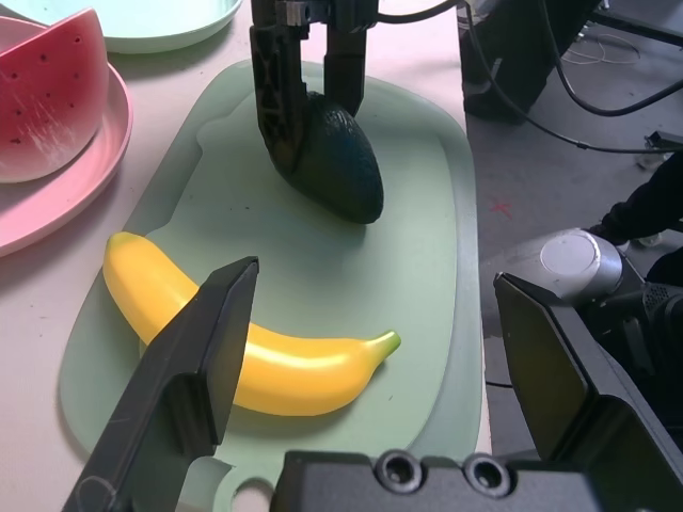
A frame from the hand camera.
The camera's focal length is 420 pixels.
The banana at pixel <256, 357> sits 0.18 m from the camera.
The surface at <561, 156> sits 1.43 m from the camera.
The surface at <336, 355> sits 0.20 m from the camera.
